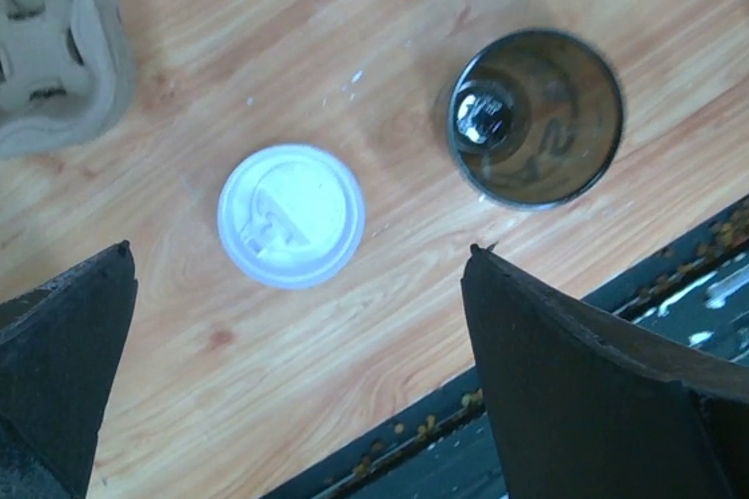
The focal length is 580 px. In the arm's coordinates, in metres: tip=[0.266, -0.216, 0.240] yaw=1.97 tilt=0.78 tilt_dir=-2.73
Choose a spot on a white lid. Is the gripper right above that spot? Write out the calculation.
White lid: pixel (291, 200)
Where the gripper would land: (302, 177)
Gap right in the picture ≈ -0.008 m
Gap up in the picture ≈ -0.015 m
Picture right, in the arm's axes = (cos(yaw), sin(yaw)) = (cos(1.97), sin(1.97)) = (-0.389, 0.921)
Picture up, in the arm's axes = (-sin(yaw), cos(yaw)) = (-0.921, -0.389)
Move = gap right × picture right + gap up × picture up = -0.008 × (-0.389, 0.921) + (-0.015) × (-0.921, -0.389) = (0.017, -0.002) m
New position = tip + move = (0.266, -0.216) + (0.017, -0.002) = (0.283, -0.218) m
Length of the move = √(0.017² + (-0.002)²) = 0.017 m
Lined up (within 0.02 m)? 0.017 < 0.02, so yes
